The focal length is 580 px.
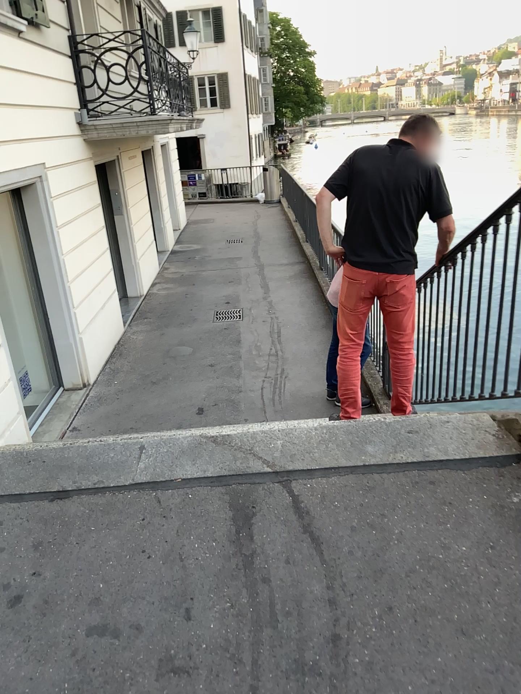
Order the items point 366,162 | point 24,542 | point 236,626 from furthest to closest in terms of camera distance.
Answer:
point 366,162 > point 24,542 > point 236,626

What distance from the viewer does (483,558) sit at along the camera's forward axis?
69.6 inches

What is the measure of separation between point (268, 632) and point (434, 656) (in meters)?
0.44

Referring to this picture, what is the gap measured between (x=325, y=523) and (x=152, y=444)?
0.90 m

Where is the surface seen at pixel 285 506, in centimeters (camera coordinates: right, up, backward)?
(8, -58, -206)

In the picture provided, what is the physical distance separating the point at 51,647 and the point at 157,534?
482 mm

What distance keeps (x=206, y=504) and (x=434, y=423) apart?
40.6 inches

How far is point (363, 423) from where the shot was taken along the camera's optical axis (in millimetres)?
2463

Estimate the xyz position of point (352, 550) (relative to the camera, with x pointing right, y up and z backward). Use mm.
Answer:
(290, -654, -1839)

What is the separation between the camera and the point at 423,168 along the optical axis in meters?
2.94

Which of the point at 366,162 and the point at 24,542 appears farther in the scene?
the point at 366,162

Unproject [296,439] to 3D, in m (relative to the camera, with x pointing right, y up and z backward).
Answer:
(0.14, -0.39, -2.41)

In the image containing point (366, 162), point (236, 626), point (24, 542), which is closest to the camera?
point (236, 626)

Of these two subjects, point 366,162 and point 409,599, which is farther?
point 366,162

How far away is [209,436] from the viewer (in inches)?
102

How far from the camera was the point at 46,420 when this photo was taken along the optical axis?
16.3ft

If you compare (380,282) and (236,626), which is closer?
(236,626)

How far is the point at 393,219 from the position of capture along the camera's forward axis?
2973 mm

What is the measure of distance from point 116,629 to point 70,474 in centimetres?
83

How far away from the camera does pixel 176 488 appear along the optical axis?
2.20m

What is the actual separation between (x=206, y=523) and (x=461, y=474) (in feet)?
3.13

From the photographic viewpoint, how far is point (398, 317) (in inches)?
124

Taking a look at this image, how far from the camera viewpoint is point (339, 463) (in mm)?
2268
